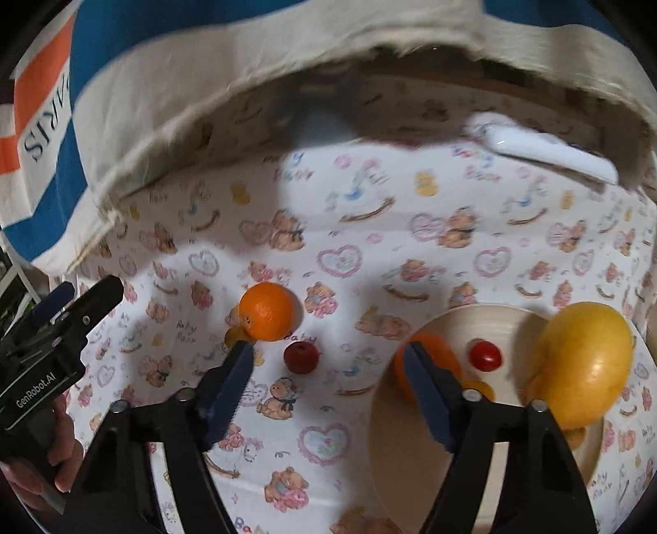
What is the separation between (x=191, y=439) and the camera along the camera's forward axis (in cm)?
5.1

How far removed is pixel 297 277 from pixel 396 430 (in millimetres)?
147

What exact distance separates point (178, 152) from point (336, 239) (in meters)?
0.196

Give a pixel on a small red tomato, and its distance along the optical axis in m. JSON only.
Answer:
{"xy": [485, 355], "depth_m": 0.155}

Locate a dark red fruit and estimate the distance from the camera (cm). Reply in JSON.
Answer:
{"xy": [302, 356], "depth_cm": 18.3}

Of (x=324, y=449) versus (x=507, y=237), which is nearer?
(x=324, y=449)

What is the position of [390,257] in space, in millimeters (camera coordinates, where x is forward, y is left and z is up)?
(195, -49, 16)

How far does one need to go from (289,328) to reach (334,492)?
0.447 feet

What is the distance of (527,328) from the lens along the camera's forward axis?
16.4 centimetres

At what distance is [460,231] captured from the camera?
6.72 inches

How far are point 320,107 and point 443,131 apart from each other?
0.113 meters

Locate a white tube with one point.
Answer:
(546, 150)

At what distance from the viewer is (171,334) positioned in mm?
236

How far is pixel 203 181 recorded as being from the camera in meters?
0.172

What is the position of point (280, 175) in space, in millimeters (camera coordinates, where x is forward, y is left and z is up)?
(162, 33, 70)

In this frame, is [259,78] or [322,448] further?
[322,448]

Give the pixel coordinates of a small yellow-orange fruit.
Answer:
(481,388)

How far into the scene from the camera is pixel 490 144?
0.429ft

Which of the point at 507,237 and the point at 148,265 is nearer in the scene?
the point at 507,237

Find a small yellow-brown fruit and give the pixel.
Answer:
(234, 335)

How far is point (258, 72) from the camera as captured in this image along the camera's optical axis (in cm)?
9.8

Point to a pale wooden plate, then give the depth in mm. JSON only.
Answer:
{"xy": [411, 444], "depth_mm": 131}

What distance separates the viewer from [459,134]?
16.9 centimetres
